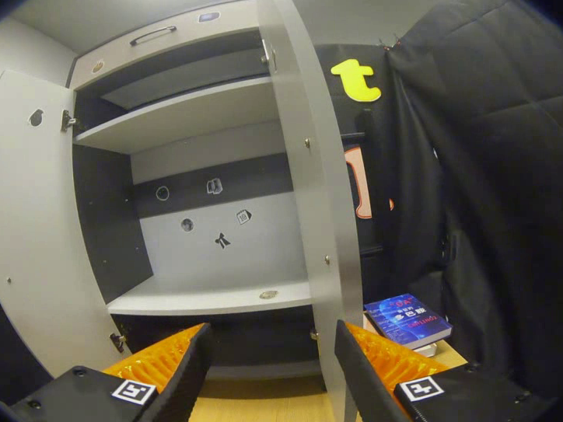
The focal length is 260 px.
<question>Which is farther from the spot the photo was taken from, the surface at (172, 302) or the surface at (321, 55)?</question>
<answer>the surface at (321, 55)</answer>
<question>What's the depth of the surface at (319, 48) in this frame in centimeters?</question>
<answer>94.4 cm</answer>
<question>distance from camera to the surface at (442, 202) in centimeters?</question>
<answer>88.0 cm</answer>
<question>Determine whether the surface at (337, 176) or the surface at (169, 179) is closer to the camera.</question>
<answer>the surface at (337, 176)</answer>
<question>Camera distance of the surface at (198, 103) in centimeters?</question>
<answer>41.4 cm</answer>
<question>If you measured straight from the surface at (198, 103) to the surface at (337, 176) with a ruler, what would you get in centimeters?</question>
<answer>38.6 cm</answer>
